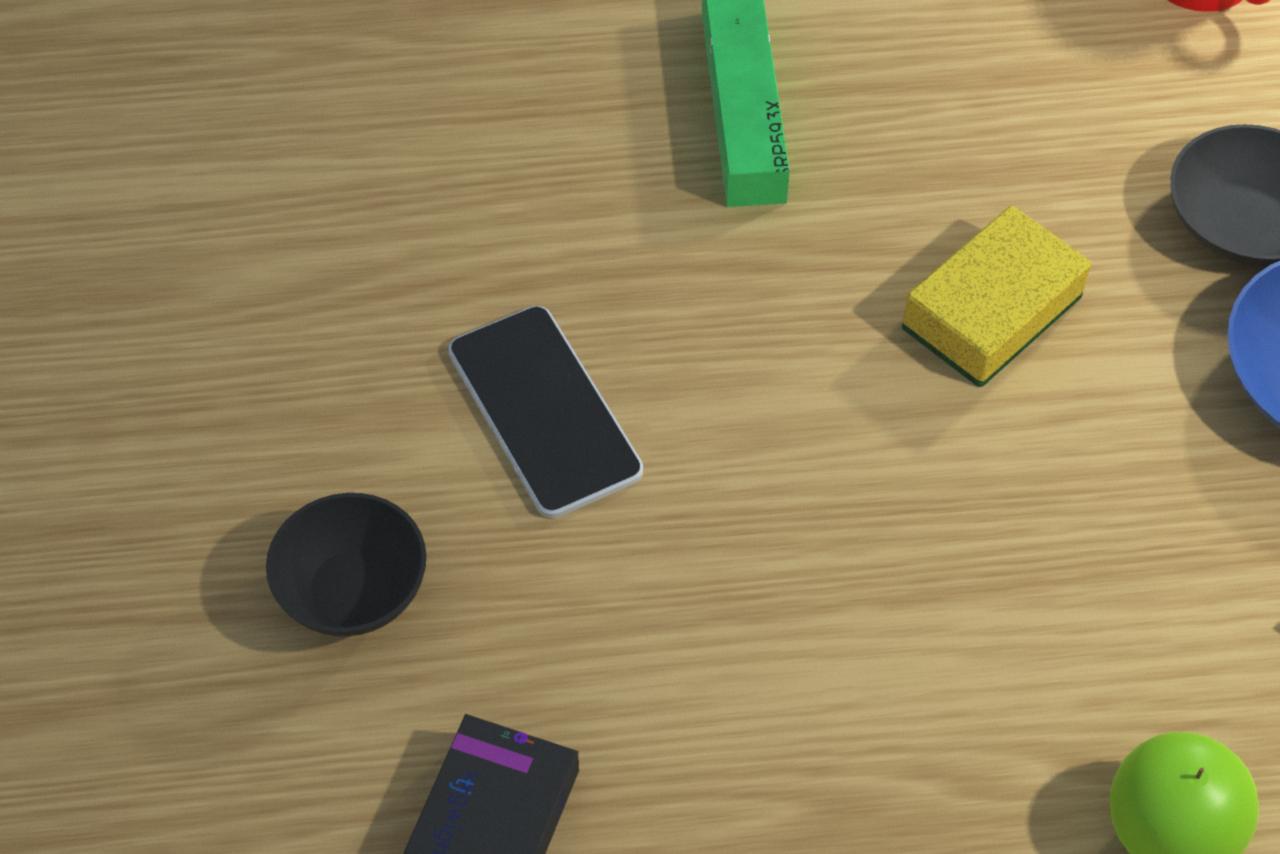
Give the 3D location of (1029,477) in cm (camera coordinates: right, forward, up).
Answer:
(25.4, 142.7, -3.3)

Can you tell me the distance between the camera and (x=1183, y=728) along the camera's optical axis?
1.329 meters

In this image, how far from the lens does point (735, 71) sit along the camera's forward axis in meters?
1.570

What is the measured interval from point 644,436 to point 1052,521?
270 mm

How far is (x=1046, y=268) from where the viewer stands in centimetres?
147.1

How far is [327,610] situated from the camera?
4.488ft

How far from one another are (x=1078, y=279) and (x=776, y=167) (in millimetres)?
221

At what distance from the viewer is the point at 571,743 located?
1.323 m

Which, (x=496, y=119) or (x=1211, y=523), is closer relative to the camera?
(x=1211, y=523)

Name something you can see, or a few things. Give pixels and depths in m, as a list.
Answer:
- bowl [346,564]: 1.386 m
- sponge [995,295]: 1.458 m

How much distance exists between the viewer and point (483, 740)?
4.238ft

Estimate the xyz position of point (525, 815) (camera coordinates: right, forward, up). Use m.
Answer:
(-0.066, 1.266, -0.224)

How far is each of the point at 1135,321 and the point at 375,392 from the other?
0.518 m

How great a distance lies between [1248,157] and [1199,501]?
0.286m

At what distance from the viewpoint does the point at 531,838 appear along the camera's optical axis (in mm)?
1258

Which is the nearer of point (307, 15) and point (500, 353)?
point (500, 353)

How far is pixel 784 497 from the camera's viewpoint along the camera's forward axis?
141.8cm

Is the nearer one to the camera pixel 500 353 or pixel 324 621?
pixel 324 621
